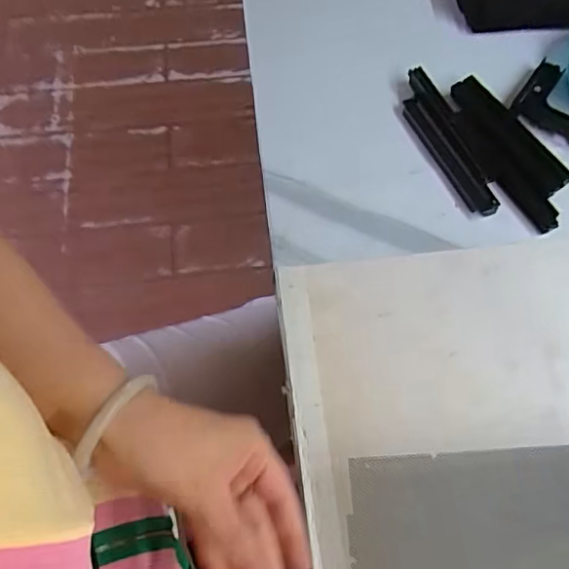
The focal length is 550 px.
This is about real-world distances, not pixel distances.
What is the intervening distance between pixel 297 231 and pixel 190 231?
90.6 cm

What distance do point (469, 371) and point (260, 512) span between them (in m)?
0.171

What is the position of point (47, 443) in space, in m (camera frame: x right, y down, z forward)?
(-0.113, 0.077, 0.262)

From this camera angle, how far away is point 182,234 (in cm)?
130.3

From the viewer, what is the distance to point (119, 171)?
4.559ft

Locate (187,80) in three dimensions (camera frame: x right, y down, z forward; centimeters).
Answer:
(-26.4, -55.2, 154.4)

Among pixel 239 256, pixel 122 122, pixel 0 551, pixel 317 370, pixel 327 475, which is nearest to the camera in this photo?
pixel 0 551

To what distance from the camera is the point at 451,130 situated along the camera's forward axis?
47.4 centimetres

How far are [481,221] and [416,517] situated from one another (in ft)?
0.765

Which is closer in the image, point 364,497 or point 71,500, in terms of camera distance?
point 71,500

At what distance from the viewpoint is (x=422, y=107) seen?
487mm

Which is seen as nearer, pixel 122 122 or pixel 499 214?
pixel 499 214

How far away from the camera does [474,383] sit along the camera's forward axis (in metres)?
0.377

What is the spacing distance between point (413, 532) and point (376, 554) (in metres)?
0.027

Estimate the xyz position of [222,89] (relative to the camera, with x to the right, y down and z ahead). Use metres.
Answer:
(-0.169, -0.531, 1.551)

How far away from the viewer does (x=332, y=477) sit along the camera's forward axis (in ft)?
1.145

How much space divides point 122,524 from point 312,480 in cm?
13.0

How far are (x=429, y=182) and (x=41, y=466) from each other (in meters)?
0.354

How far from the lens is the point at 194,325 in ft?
2.086

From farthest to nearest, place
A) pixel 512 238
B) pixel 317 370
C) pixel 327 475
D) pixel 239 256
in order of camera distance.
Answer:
1. pixel 239 256
2. pixel 512 238
3. pixel 317 370
4. pixel 327 475

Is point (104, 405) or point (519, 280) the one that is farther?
point (519, 280)

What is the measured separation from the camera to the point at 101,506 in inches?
14.37

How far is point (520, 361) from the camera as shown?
1.261ft
